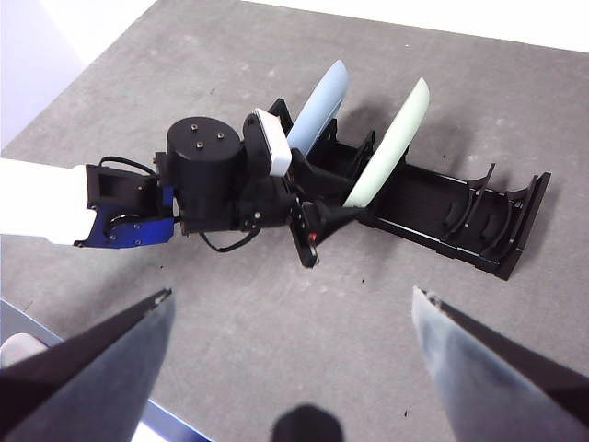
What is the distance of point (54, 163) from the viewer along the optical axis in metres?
0.782

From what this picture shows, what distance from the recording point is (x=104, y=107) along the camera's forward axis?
843 millimetres

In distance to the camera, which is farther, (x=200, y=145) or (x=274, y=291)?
(x=274, y=291)

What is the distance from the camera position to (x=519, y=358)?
0.091m

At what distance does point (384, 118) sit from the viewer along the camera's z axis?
0.701 m

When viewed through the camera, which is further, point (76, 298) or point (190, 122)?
point (76, 298)

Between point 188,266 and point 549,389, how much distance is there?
580 millimetres

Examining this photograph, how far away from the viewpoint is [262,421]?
1.599 ft

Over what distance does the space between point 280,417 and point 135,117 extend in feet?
2.024

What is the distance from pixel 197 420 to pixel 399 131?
1.349 feet

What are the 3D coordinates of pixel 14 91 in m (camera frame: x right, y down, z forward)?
(-0.975, -0.435, 1.408)

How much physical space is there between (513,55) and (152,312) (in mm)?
797

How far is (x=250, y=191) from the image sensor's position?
0.382 m

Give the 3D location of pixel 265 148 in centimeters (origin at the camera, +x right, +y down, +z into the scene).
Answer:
(-3.2, -6.3, 36.7)

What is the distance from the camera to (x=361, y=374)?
496 millimetres

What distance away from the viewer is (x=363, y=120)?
70.7 cm

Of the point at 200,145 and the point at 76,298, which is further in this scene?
the point at 76,298

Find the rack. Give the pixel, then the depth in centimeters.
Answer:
(479, 231), 55.4 centimeters
